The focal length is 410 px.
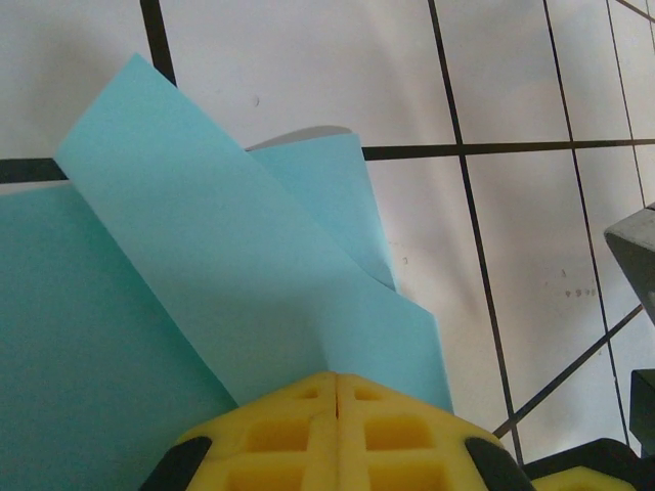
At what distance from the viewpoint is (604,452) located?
106mm

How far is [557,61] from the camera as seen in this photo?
0.205m

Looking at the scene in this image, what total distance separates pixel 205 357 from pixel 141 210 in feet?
0.099

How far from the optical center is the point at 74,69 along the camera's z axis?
7.3 cm

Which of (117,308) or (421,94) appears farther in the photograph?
(421,94)

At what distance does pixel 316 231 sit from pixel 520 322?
0.104 metres

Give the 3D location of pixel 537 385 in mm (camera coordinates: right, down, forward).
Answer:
(84, 55, 160)

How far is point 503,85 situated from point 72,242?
167mm

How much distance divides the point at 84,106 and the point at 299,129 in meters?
0.047

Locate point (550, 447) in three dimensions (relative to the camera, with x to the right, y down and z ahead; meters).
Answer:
(0.090, 0.080, 0.161)

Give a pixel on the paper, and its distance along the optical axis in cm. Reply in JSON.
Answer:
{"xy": [235, 275], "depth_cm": 8.2}

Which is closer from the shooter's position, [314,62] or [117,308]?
[117,308]

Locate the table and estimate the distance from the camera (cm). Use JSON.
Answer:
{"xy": [532, 82], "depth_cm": 18.4}

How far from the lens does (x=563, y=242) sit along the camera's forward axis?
7.33 inches

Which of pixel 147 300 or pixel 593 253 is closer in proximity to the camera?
pixel 147 300

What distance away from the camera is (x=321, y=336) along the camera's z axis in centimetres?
9.3

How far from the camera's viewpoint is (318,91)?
10.7 centimetres

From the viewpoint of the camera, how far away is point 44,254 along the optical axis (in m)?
0.067

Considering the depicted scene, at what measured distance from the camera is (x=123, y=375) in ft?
0.234
